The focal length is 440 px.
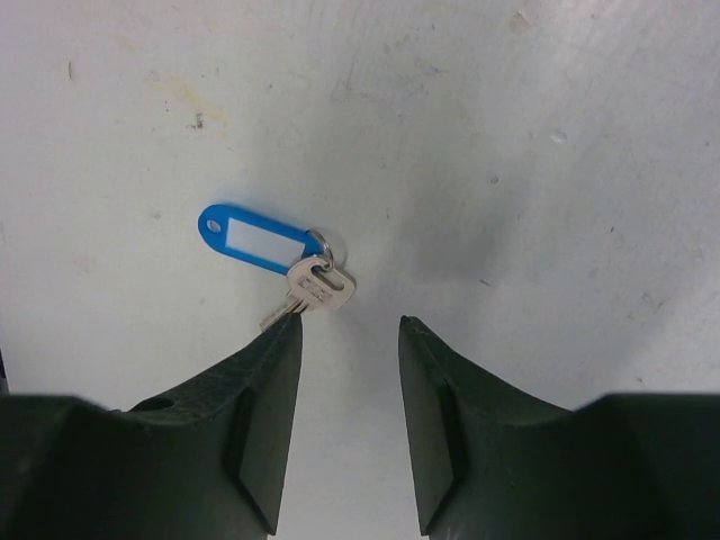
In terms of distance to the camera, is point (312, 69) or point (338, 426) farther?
point (338, 426)

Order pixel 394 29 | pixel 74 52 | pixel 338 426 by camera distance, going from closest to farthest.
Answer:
1. pixel 394 29
2. pixel 74 52
3. pixel 338 426

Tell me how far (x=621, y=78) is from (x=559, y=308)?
7.6 cm

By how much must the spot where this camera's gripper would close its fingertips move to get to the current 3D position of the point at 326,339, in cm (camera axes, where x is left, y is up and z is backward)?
(1.0, -1.2, -4.1)

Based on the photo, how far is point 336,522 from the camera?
0.859 feet

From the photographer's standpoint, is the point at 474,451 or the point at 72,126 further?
the point at 72,126

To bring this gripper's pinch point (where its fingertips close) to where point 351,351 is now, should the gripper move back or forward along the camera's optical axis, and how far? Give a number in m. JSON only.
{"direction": "forward", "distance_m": 0.040}

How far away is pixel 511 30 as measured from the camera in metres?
0.117

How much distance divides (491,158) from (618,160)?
36 millimetres

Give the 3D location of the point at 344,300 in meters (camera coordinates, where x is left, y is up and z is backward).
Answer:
(0.005, -0.013, -0.176)

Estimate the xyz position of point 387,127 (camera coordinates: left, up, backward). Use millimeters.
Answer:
(-9, 44, -139)

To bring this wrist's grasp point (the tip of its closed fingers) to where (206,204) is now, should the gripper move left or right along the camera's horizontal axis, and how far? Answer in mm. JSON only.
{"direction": "left", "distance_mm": 55}

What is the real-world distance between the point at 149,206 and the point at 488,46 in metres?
0.138

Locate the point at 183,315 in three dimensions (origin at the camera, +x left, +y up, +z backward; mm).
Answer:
(80, -22, -205)

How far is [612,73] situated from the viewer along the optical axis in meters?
0.117

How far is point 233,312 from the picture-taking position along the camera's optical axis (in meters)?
0.195

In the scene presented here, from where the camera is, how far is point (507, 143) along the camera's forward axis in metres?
0.132

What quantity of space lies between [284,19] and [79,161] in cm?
10.5

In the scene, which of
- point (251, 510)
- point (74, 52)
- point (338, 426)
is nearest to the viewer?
point (251, 510)

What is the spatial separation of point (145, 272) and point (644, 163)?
0.193 m

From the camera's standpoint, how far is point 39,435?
0.032 meters

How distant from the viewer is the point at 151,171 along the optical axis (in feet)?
0.553

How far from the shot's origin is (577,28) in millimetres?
114

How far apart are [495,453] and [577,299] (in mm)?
119

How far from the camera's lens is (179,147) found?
0.161m

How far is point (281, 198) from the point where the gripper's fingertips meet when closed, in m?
0.052
